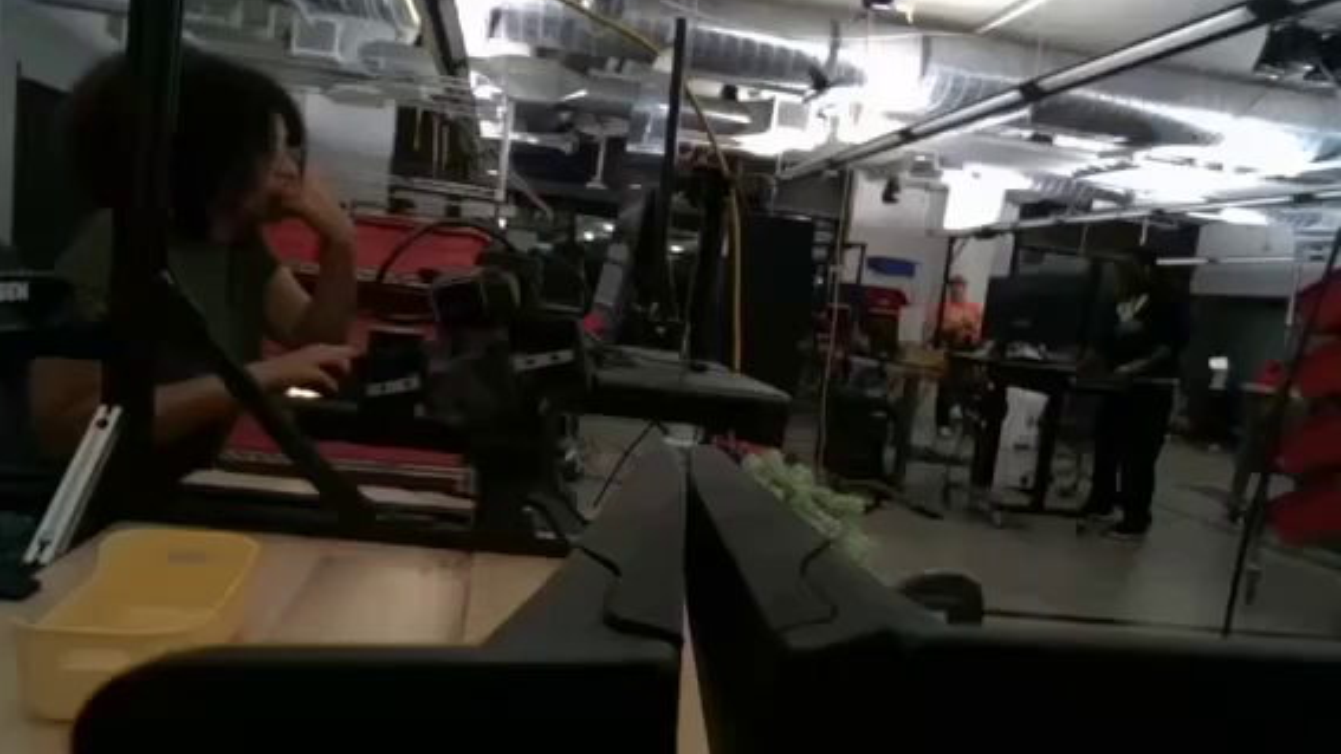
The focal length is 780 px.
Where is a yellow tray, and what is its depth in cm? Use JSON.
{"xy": [154, 606], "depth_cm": 54.4}
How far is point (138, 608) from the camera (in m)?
0.539
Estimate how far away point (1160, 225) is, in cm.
513.2
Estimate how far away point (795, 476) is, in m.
0.657
